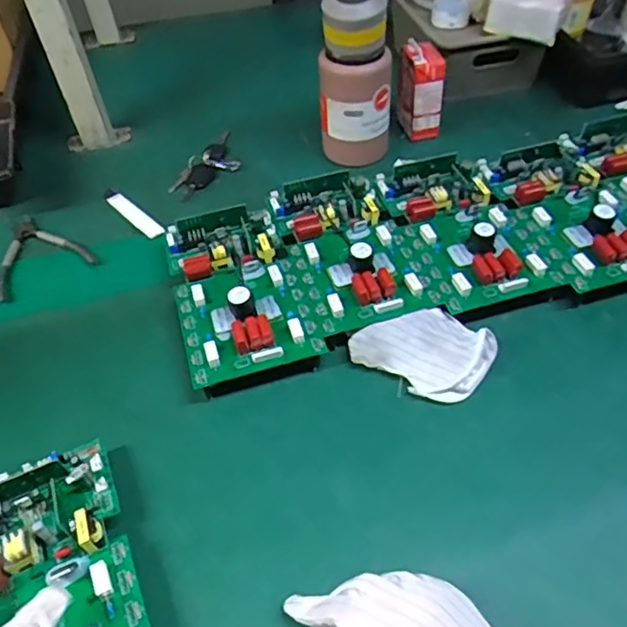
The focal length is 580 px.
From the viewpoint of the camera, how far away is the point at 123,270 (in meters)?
0.646

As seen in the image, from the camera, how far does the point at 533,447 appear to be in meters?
0.495

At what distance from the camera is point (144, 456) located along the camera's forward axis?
51.0 centimetres

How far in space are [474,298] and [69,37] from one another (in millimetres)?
577

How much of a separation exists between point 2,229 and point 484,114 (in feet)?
2.211

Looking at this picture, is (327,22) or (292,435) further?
(327,22)

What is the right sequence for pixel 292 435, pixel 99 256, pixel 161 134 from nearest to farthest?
pixel 292 435 < pixel 99 256 < pixel 161 134

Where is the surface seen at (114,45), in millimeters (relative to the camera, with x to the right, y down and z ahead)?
(-350, -472, 1024)

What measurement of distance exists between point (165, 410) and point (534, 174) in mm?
487

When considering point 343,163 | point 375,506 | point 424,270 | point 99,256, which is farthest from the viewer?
point 343,163

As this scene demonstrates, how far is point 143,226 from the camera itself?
2.323ft

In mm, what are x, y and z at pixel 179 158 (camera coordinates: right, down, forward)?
(-184, -213, 801)

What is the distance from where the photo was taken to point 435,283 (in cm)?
58.2

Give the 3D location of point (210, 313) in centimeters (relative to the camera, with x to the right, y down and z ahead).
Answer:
(-10.1, 0.0, 56.7)

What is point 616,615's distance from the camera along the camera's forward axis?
1.347 ft

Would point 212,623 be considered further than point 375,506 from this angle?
No

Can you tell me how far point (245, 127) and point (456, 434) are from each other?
21.10 inches

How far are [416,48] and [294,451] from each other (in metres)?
0.512

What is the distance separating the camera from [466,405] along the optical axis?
0.517 meters

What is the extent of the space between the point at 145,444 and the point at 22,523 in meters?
0.111

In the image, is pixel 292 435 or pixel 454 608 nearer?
pixel 454 608

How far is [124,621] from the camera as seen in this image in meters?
0.394

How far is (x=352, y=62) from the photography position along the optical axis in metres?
0.655
